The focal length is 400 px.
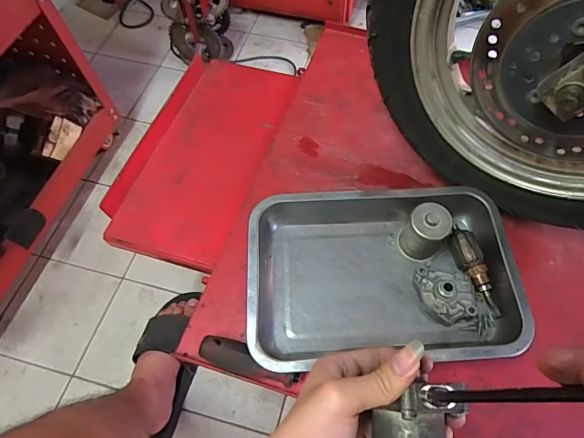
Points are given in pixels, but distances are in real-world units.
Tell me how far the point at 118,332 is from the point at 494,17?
81.9 cm

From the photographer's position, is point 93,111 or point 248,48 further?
point 248,48

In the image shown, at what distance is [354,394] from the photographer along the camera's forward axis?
0.24 metres

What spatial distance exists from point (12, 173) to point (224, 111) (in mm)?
546

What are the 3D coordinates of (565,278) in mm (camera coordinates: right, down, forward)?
(349, 75, 486)

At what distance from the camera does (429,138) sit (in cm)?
49.4

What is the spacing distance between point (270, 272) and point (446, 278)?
0.701 feet

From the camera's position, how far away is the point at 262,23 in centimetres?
122.3

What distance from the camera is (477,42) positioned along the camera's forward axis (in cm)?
36.4

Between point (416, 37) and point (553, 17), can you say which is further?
point (416, 37)

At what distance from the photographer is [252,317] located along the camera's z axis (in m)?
0.43

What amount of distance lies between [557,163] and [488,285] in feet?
0.54

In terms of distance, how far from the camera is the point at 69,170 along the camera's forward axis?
2.981 feet

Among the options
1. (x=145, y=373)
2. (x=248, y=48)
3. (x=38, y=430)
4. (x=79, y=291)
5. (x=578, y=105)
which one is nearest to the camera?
(x=578, y=105)

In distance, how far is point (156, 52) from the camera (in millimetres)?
1179

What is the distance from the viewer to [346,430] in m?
0.23

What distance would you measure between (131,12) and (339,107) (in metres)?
0.94

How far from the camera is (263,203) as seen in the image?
1.625 ft

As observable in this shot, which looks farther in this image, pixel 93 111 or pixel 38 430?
pixel 93 111

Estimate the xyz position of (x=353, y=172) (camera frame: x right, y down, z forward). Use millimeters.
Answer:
(89, -68, 574)

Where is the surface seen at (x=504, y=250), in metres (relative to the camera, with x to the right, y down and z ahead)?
(0.255, 0.038, 0.462)

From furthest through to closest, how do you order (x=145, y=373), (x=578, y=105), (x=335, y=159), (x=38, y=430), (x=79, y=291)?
(x=79, y=291) > (x=145, y=373) > (x=335, y=159) > (x=38, y=430) > (x=578, y=105)

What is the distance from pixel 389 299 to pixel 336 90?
1.164 ft
